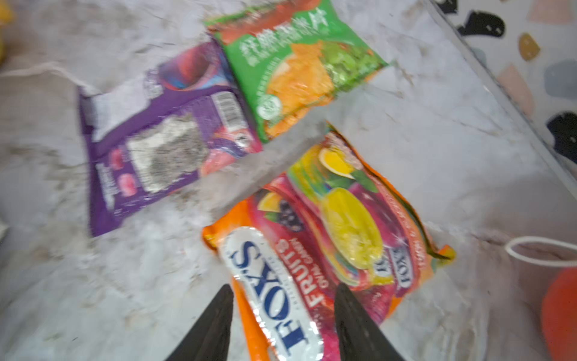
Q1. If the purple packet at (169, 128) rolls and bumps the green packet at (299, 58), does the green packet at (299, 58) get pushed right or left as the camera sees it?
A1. Right

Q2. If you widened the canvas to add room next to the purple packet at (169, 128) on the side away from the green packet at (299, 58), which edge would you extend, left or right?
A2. Left

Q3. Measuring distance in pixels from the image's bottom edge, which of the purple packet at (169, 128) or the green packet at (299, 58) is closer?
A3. The purple packet

